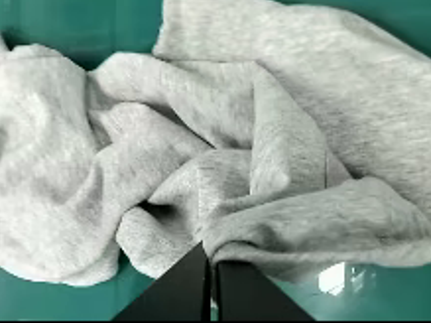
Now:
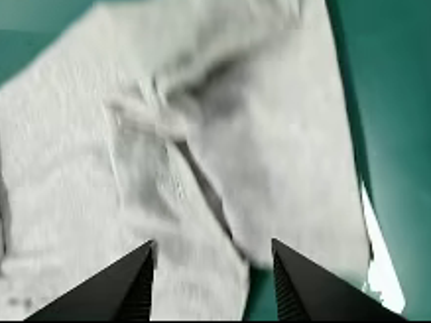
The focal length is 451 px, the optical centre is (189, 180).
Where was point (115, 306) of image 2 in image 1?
on the gripper
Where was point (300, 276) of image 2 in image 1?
on the gripper
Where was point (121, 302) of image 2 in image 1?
on the gripper
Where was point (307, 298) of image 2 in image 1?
on the gripper
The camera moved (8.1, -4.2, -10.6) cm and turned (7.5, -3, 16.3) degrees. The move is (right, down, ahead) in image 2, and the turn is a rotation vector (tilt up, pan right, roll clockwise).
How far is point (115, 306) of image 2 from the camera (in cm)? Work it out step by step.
In image 1: it moves with the camera, so can't triangulate
Depth ~ 11.8 cm
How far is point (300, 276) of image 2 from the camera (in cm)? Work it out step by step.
In image 1: it moves with the camera, so can't triangulate
Depth ~ 13.1 cm
